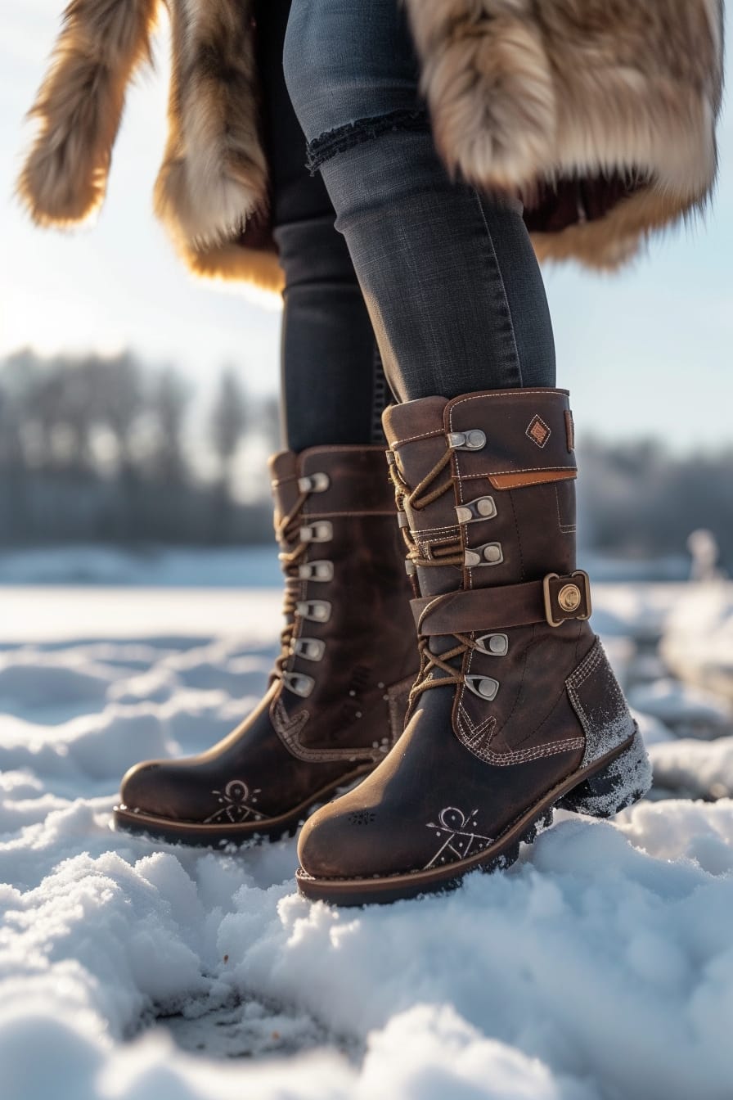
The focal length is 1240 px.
<question>In this image, is point x=300, y=311 over 65 cm away from the camera?</question>
<answer>yes</answer>
<question>What's the range from the camera to the boot shaft at pixel x=341, y=579?</question>
<answer>98.8 cm</answer>
<question>Work out how far the rubber outsole at pixel x=569, y=793 is from the camera's viewpoint.</question>
<answer>85.2 cm</answer>
<question>Tell me the distance from the camera to the leather strap on boot.</question>
<answer>79.8 cm</answer>
<question>Find the depth of point x=463, y=848.</question>
<answer>75.9 cm</answer>
